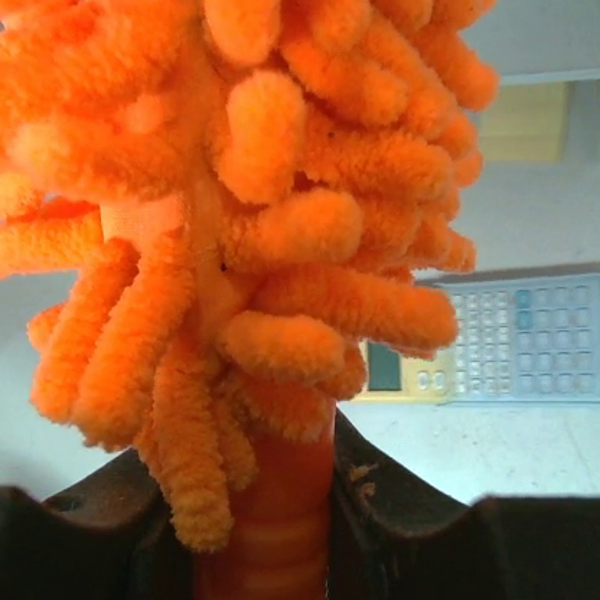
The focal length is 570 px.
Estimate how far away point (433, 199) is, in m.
0.079
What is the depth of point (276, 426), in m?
0.081
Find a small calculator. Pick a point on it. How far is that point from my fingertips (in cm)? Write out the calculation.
Where the fingertips would meet: at (263, 403), depth ≈ 14.9 cm
Small calculator: at (532, 341), depth ≈ 34.6 cm
Forward = object depth − fingertip depth = 34.6 − 14.9 = 19.7 cm
Right of the fingertips ≈ 16.2 cm
Down from the fingertips ≈ -1.4 cm
Straight-line distance = √(forward² + right² + down²) = √(19.7² + 16.2² + (-1.4)²) = 25.5 cm
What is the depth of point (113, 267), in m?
0.074
